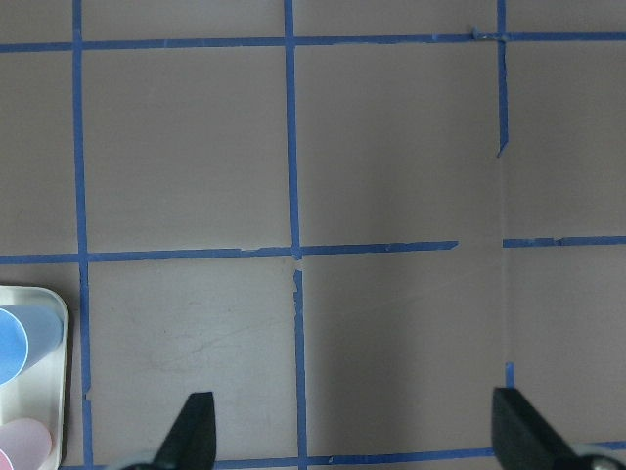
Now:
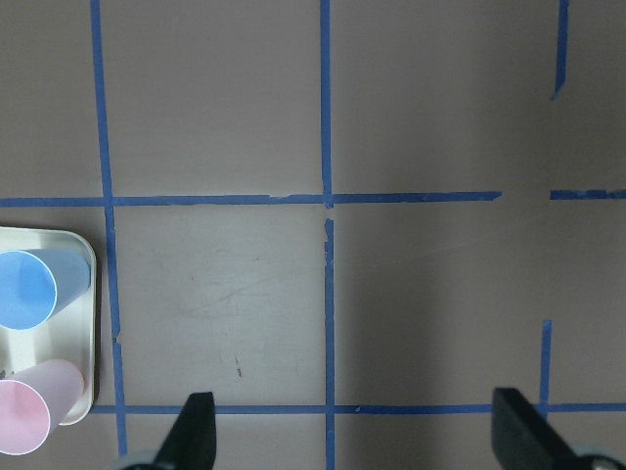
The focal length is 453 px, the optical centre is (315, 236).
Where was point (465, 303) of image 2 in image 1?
[430, 348]
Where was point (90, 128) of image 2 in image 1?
[68, 188]
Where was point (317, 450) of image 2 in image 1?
out of view
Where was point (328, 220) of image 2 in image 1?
[297, 272]
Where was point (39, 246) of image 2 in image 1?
[13, 302]
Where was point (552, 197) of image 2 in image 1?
[504, 245]
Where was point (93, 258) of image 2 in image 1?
[66, 314]
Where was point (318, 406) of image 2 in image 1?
[291, 459]
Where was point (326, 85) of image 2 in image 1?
[292, 147]
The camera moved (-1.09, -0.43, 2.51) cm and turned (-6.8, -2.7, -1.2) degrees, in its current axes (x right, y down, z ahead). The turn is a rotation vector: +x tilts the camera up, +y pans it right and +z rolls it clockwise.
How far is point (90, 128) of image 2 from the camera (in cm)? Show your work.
In image 1: (68, 188)
Lens distortion: small
With the camera's turn undone = (68, 188) rotated by (6.8, 2.7, 1.2) degrees = (92, 130)
Disparity in x = 92 - 90 = 2 px, too small to triangulate
Depth ~ 48.9 cm
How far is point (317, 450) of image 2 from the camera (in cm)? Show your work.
In image 1: out of view, so can't triangulate
Depth ~ 52.5 cm
